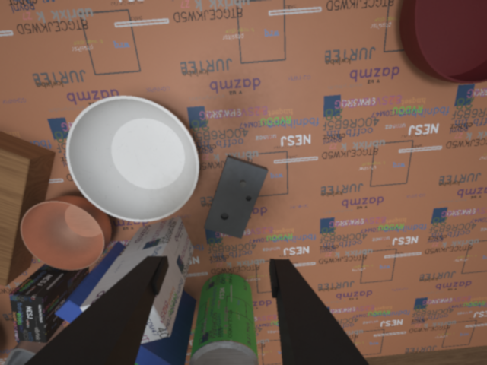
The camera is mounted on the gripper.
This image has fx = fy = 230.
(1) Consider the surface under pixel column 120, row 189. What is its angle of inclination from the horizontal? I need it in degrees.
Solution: Around 56°.
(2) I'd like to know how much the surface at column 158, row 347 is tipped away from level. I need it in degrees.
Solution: Around 90°.
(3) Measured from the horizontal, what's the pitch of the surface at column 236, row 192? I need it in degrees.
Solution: Around 0°.
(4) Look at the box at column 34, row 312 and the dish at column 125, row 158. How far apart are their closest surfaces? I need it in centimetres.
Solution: Around 9.8 centimetres.
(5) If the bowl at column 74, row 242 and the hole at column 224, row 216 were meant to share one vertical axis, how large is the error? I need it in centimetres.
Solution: Around 17.8 centimetres.
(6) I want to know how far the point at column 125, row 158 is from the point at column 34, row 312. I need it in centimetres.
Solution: Around 18.5 centimetres.
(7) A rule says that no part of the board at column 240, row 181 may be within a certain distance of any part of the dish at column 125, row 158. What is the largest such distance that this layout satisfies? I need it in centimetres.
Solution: Around 3.0 centimetres.
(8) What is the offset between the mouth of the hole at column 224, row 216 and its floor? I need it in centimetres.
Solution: Around 0.7 centimetres.
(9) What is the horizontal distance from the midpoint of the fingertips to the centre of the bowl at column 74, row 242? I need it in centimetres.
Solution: Around 19.4 centimetres.
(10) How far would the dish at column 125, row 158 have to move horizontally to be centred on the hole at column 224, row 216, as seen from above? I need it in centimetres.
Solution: Around 11.7 centimetres.
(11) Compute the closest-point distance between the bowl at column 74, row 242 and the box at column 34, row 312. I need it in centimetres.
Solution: Around 0.5 centimetres.
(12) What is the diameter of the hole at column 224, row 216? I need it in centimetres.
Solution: Around 1.0 centimetres.
